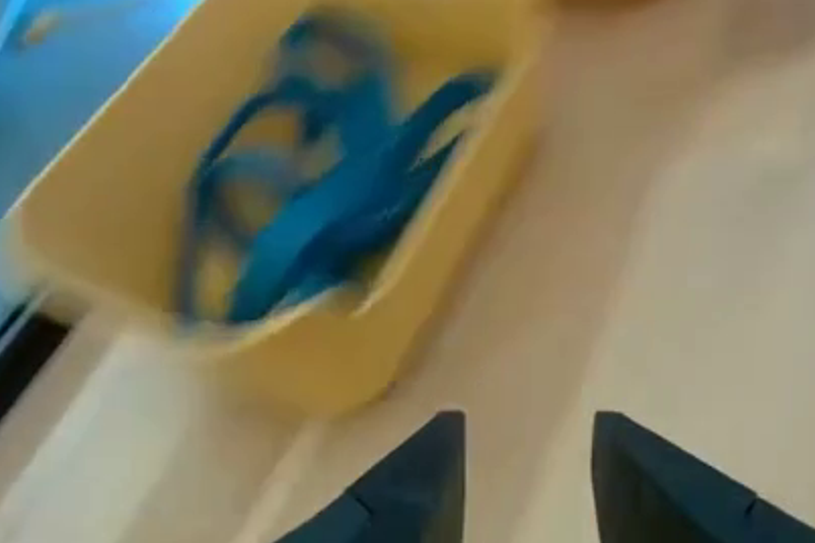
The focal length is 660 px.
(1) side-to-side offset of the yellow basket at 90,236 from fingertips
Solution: 151 mm to the left.
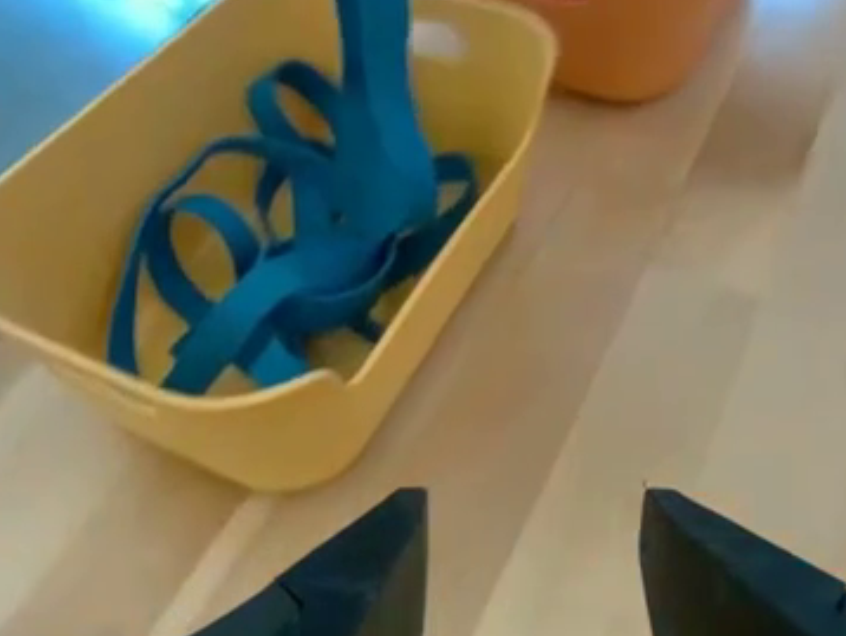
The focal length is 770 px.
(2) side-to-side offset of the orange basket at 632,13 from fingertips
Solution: 65 mm to the right.
